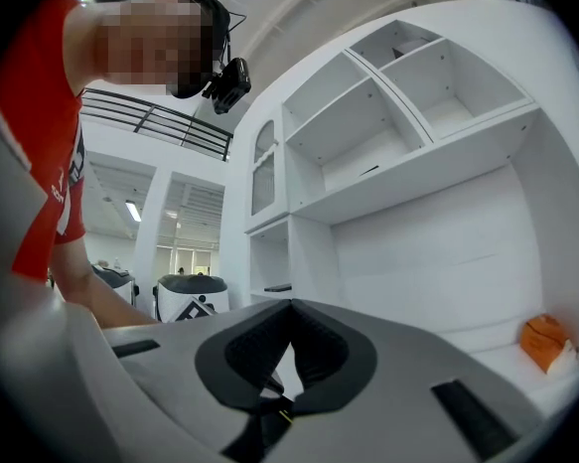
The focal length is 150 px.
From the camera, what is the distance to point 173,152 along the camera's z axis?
1494 millimetres

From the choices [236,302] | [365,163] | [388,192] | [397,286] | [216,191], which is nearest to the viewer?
[388,192]

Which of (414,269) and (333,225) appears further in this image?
(333,225)

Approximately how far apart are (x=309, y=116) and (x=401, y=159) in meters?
0.663

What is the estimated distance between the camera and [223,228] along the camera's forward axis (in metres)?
1.677

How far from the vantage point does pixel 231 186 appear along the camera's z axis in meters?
1.691

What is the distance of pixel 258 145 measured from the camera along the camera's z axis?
2.298 ft

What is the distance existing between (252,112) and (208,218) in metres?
2.305

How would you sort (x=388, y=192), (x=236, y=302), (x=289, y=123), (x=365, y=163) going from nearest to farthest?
(x=388, y=192)
(x=365, y=163)
(x=289, y=123)
(x=236, y=302)

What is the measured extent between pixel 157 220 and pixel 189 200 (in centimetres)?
111.5

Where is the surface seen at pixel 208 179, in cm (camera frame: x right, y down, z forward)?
(-108.9, -68.2, 179.6)

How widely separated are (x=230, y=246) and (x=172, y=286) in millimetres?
666

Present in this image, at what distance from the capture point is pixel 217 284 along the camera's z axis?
1.000m

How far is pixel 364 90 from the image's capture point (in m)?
0.311

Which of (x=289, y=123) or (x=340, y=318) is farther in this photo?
(x=289, y=123)

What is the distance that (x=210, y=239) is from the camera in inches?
181.19

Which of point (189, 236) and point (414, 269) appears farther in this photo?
point (189, 236)

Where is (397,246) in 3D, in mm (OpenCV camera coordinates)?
(338, 52, 407)

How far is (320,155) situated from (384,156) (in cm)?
26.7

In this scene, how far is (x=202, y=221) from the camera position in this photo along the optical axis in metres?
3.214

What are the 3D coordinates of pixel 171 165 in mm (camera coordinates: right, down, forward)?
(-1461, -789, 1478)

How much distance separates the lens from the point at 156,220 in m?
1.316

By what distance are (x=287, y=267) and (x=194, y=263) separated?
579.9 cm
